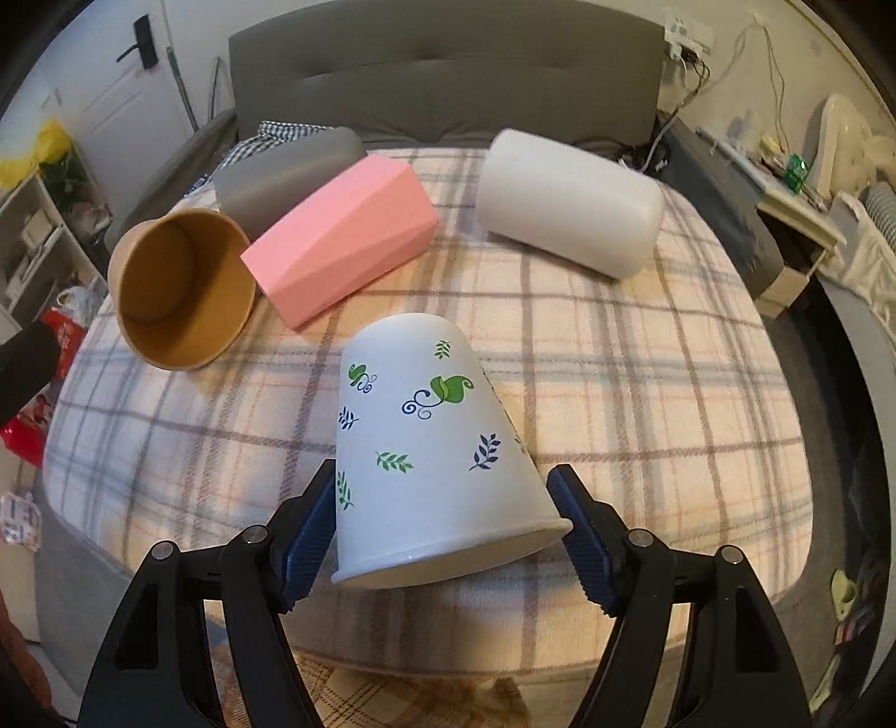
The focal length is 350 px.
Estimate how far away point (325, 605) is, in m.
0.109
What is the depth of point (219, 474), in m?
0.136
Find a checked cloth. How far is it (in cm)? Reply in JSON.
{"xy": [651, 382], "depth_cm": 15.9}
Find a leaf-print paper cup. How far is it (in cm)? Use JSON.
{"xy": [440, 489], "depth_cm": 7.2}
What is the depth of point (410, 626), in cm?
10.7
